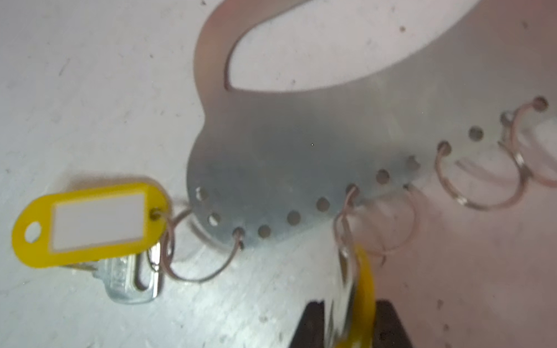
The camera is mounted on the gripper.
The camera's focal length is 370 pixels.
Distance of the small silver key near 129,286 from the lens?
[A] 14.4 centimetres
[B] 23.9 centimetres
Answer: A
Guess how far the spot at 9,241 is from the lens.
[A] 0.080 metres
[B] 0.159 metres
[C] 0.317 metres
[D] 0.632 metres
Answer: B
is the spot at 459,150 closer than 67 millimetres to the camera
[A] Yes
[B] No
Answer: B
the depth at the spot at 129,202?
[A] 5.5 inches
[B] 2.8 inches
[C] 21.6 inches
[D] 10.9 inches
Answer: A
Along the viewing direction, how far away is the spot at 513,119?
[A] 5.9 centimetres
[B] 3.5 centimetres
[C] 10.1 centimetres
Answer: C
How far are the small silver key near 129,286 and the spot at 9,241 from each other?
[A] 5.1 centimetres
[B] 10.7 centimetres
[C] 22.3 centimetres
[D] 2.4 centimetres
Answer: A
